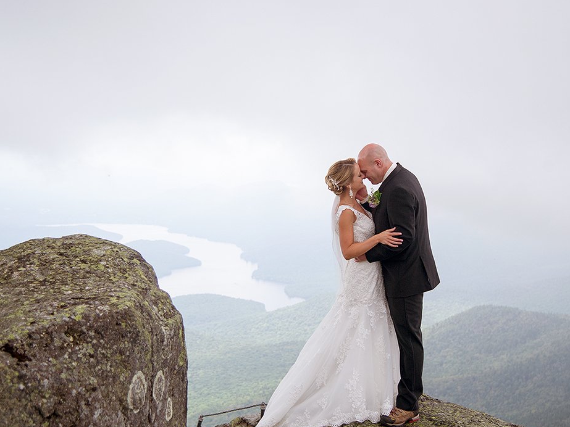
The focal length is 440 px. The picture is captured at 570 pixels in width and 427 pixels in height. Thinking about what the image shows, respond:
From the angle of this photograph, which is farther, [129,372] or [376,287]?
[376,287]

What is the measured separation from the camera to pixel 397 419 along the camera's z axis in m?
6.60

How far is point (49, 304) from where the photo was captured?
3424mm

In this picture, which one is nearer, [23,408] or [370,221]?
[23,408]

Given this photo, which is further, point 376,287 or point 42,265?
point 376,287

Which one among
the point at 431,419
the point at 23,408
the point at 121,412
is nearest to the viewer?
the point at 23,408

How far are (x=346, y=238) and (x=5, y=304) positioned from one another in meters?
4.60

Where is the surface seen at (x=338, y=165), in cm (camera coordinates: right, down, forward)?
(87, -77, 709)

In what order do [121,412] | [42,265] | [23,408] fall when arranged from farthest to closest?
[42,265] > [121,412] > [23,408]

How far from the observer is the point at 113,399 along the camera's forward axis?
3272 millimetres

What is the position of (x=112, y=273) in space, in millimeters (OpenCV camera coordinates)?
(-1540, 540, 4081)

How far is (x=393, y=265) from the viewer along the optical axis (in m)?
6.71

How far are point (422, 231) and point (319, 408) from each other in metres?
3.23

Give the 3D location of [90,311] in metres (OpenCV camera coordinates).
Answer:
(-1.42, 0.72, 3.34)

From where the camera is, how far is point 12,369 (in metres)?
2.83

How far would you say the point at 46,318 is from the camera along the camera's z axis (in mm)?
3239

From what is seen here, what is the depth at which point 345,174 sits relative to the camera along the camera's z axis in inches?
276

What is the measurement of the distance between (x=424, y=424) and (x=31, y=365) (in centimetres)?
581

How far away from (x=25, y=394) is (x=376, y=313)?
5.46m

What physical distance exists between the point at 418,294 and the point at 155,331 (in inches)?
168

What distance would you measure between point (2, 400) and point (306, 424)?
500 cm

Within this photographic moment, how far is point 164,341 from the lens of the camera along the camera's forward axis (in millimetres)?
3832

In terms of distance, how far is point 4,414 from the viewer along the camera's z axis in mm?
2722
